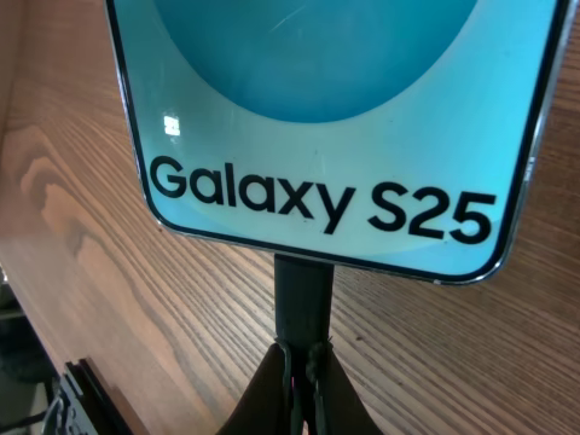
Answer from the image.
Query: Out of pixel (x=358, y=254) and pixel (x=98, y=262), which one is the farther away?
A: pixel (x=358, y=254) B: pixel (x=98, y=262)
Result: B
Query: closest to cam between pixel (x=271, y=384) and pixel (x=71, y=280)?
A: pixel (x=71, y=280) B: pixel (x=271, y=384)
Result: B
Query: For the log: distance between pixel (x=123, y=353) and pixel (x=71, y=280)?
A: 13.2 centimeters B: 6.3 centimeters C: 3.0 centimeters
Result: A
Query: distance camera pixel (x=497, y=48)
A: 8.6 centimeters B: 2.9 centimeters C: 4.9 centimeters D: 14.8 centimeters
Result: C
Query: Depth to pixel (x=123, y=353), please.
A: 36.8 centimeters B: 20.7 centimeters
Result: A
Query: What distance separates pixel (x=267, y=59) from the camera?
A: 3.9 centimeters B: 9.6 centimeters C: 6.2 centimeters D: 15.0 centimeters
Result: C
Query: Let me check the distance from pixel (x=98, y=262) to pixel (x=497, y=48).
A: 42.5 centimeters B: 69.3 centimeters
Result: A
Query: I want to know how far pixel (x=271, y=384) is from pixel (x=267, y=59).
A: 9.6 centimeters B: 5.5 centimeters
Result: B
